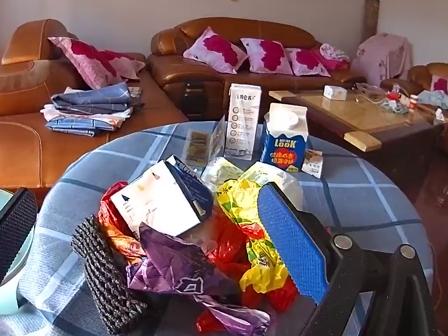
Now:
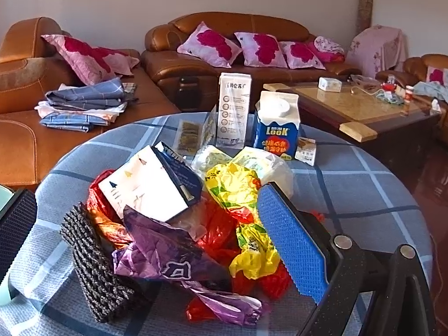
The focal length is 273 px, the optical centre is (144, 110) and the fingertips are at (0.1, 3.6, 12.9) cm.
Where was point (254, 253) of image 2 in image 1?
[264, 268]
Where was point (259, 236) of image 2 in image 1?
[269, 251]
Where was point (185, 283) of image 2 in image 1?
[197, 297]
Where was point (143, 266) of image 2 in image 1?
[157, 281]
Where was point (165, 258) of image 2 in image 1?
[179, 274]
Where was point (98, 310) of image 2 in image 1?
[110, 322]
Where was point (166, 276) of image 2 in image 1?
[179, 291]
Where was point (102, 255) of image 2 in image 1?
[115, 268]
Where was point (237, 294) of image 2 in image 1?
[247, 308]
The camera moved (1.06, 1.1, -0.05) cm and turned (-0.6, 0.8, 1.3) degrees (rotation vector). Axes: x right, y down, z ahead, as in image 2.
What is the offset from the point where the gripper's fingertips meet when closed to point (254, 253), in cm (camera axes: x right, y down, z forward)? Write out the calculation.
Same point in image 1: (264, 268)
Lens distortion: too large to triangulate
Depth: about 18.1 cm
Right of the camera: about 8.8 cm
Down from the camera: about 11.3 cm
Offset = (right, down, depth) - fingertips = (8.8, 11.3, 18.1) - (0.1, 3.6, 12.9) = (8.7, 7.7, 5.2) cm
Is that point where the fingertips would close? no
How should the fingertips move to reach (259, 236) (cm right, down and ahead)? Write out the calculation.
Same point in image 1: (269, 251)
Lens distortion: too large to triangulate
Depth: about 19.7 cm
Right of the camera: about 9.7 cm
Down from the camera: about 10.5 cm
Offset = (right, down, depth) - fingertips = (9.7, 10.5, 19.7) - (0.1, 3.6, 12.9) = (9.6, 6.9, 6.8) cm
Is that point where the fingertips would close? no
